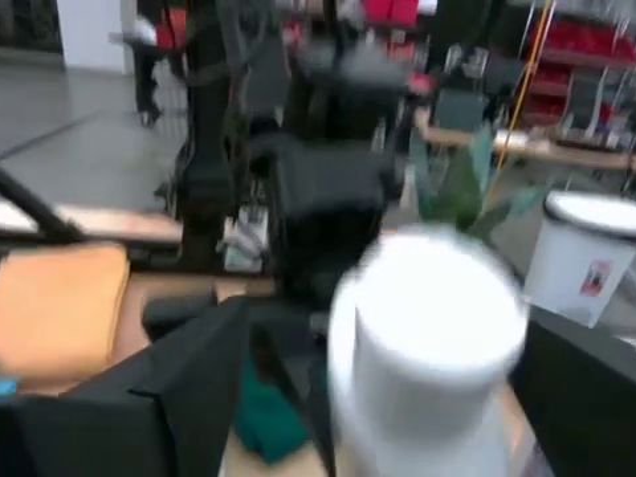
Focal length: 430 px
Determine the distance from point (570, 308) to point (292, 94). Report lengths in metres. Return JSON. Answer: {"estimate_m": 2.142}
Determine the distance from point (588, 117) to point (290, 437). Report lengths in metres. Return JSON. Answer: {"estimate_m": 4.395}
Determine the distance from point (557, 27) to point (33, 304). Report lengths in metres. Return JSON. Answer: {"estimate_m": 5.269}
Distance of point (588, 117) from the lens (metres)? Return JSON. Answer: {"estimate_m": 3.762}
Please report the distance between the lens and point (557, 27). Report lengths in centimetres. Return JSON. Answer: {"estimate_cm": 432.0}
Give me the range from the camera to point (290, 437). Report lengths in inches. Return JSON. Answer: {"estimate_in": 14.3}
